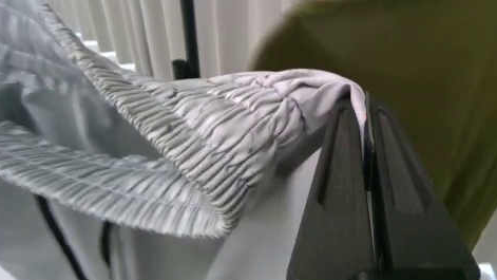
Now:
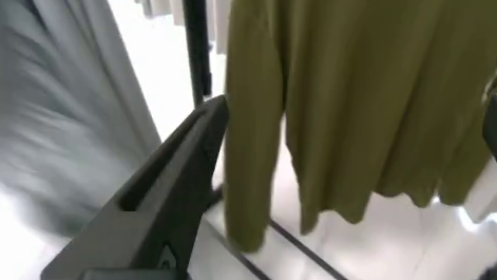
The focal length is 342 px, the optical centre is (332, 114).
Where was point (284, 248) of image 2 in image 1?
out of view
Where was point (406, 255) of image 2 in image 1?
out of view
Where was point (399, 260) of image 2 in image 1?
out of view
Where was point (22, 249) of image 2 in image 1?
out of view
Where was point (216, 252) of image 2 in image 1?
out of view
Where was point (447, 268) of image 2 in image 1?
out of view
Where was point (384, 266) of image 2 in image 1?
out of view
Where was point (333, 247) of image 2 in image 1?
out of view
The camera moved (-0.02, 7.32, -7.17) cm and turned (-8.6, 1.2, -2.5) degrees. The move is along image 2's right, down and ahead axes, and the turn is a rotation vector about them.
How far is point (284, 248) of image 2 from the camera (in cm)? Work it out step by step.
Same point in image 1: out of view, so can't triangulate
Estimated depth ≈ 102.3 cm
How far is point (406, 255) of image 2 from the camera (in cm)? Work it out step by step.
Same point in image 1: out of view, so can't triangulate
Estimated depth ≈ 109.4 cm
